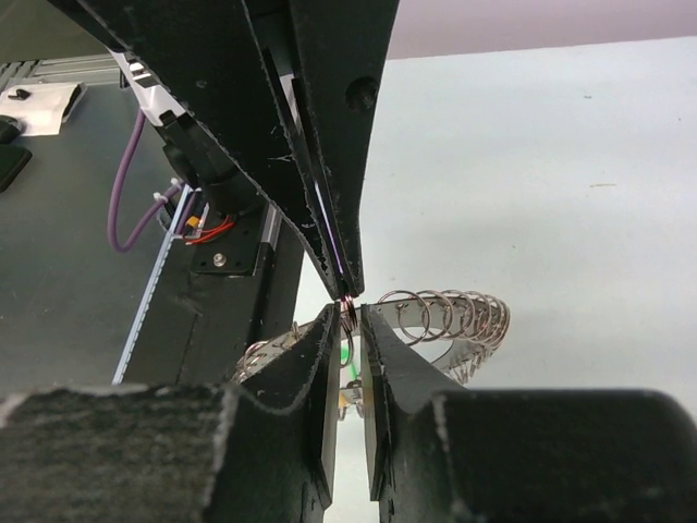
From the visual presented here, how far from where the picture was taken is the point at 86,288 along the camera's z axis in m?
0.477

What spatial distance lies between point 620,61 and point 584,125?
0.430 ft

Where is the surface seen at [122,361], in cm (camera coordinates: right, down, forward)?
(-23.0, 9.7, 42.1)

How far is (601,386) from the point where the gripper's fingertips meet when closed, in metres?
0.297

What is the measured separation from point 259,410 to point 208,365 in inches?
15.53

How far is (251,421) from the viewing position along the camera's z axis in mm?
41

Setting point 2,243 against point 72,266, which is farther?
point 2,243

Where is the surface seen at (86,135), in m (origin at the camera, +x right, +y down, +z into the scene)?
(-0.395, -0.190, 0.624)

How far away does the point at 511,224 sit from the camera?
1.441ft

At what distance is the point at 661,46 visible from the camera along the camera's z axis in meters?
0.545

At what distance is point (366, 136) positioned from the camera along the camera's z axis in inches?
4.21

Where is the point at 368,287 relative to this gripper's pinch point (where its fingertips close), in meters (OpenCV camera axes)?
(0.016, 0.006, 0.277)

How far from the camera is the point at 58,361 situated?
1.423 feet

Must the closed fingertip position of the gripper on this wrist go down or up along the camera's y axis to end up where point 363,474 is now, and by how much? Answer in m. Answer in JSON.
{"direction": "down", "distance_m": 0.152}

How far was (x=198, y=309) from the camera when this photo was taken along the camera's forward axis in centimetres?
43.7

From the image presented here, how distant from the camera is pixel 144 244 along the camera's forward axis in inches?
19.63

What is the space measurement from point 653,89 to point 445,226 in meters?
0.320

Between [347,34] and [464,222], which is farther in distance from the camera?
[464,222]

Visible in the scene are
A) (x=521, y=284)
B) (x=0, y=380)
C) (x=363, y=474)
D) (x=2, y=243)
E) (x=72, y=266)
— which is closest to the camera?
(x=363, y=474)

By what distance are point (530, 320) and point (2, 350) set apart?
1.778ft

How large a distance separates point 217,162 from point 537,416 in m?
0.408

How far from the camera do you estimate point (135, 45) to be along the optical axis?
7.1 centimetres

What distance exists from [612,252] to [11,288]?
658mm

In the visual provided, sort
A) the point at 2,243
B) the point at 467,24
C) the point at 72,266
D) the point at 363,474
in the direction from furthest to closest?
the point at 467,24, the point at 2,243, the point at 72,266, the point at 363,474

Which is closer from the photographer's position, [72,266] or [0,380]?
[0,380]

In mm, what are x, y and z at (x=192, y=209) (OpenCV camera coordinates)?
(-196, -66, 518)

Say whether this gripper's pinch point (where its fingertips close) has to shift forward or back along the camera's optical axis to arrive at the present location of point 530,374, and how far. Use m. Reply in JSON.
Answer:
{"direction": "forward", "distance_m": 0.211}
